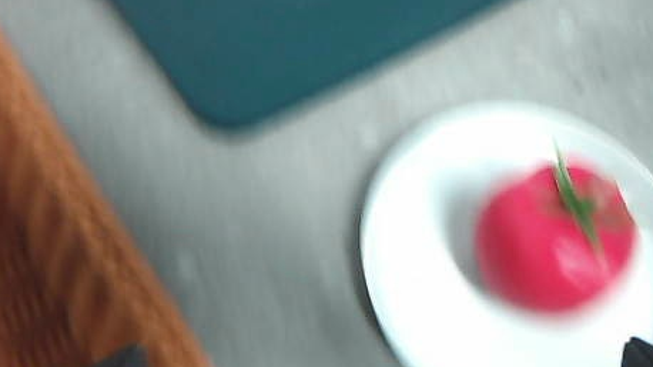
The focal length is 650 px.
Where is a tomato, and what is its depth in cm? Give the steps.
Position in the image: (555, 234)
Edges: (481, 276), (624, 204)
Apparent span = sqrt((624 - 481)^2 + (276 - 204)^2) = 160 px
Actual span: about 7.5 cm
Depth = focal length * actual span / apparent span = 650 * 7.5 / 160 = 30.5 cm
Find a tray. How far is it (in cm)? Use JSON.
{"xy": [36, 280], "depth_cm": 29.3}
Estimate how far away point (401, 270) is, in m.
0.336
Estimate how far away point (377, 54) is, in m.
0.394
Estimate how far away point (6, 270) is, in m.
0.292
